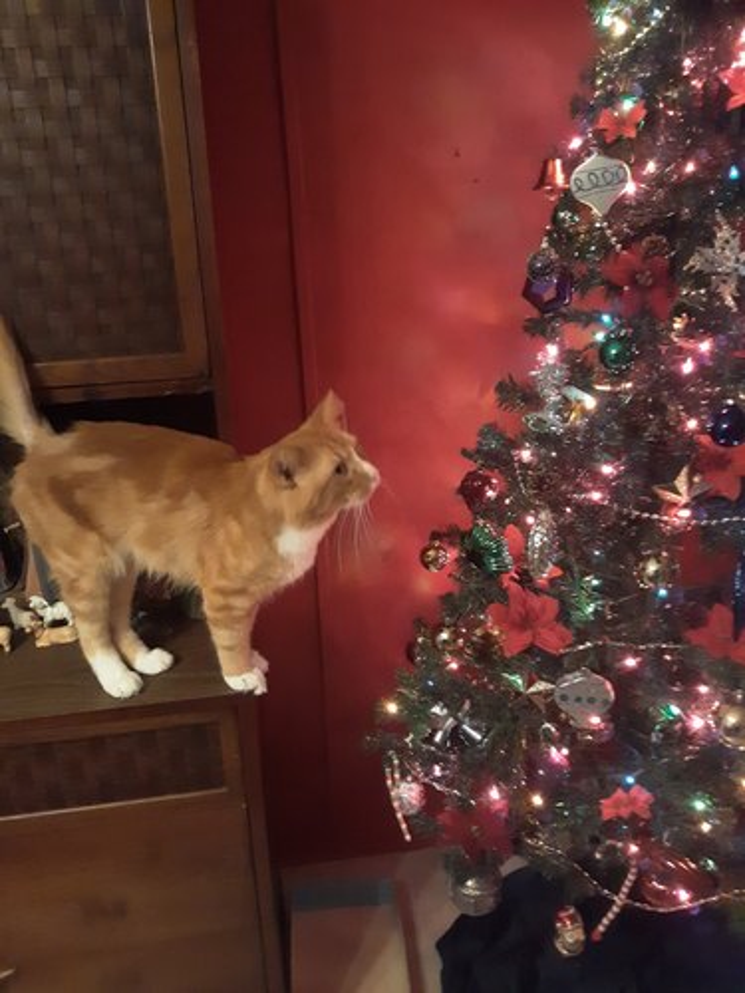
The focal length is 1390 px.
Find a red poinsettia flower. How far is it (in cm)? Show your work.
Position in the image: (529, 622)
Edges: (491, 604), (567, 646)
Apparent span = sqrt((567 - 491)**2 + (646 - 604)**2) = 87 px
True span ~ 9.0 cm
Depth = focal length * true span / apparent span = 1390 * 9.0 / 87 = 143.8 cm
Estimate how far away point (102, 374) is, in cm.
131.3
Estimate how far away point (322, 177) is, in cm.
155.7
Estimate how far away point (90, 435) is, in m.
1.370
